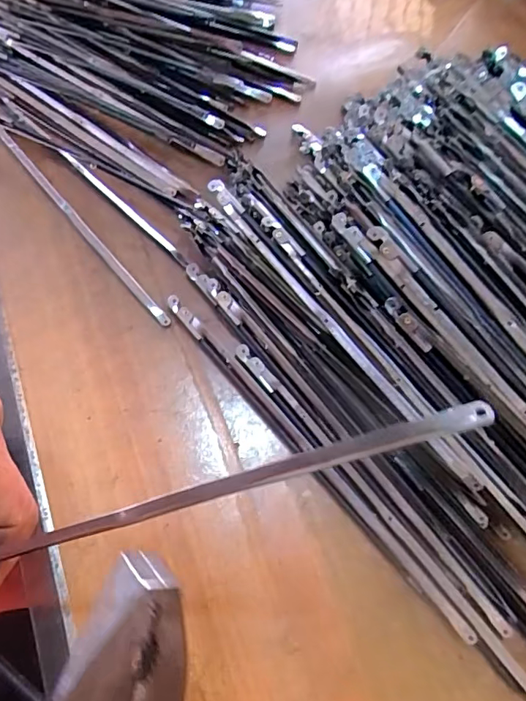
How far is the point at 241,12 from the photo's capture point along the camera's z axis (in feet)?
1.157

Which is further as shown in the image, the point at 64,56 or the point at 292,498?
the point at 64,56

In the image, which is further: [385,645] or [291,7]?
[291,7]

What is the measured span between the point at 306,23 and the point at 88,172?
7.40 inches

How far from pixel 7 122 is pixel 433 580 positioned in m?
0.334

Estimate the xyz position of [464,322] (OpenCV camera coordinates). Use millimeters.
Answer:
(82, -10, 234)

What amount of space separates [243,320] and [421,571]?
132 mm

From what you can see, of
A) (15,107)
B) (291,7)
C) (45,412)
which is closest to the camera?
(45,412)

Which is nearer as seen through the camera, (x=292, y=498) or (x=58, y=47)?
(x=292, y=498)

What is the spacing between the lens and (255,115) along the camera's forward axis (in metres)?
0.319

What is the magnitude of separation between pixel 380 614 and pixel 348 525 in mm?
35

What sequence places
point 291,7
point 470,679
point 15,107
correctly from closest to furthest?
point 470,679 < point 15,107 < point 291,7

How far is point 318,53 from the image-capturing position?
350 millimetres

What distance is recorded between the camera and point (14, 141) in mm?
285

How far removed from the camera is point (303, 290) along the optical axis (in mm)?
246

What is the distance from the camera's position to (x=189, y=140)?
295 mm

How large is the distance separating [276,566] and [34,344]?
15.6cm

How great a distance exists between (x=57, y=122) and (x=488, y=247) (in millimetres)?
248

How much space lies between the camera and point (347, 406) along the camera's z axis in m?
0.231

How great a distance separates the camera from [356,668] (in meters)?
0.193

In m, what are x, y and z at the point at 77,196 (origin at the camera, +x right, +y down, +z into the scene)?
(-0.109, -0.088, 0.276)

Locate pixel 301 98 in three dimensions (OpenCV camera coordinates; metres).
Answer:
(0.019, -0.155, 0.330)

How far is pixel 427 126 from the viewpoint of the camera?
0.264 m
